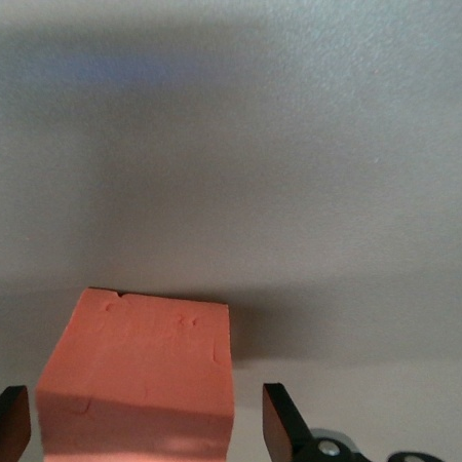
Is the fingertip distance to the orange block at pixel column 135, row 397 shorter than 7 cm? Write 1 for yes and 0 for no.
1
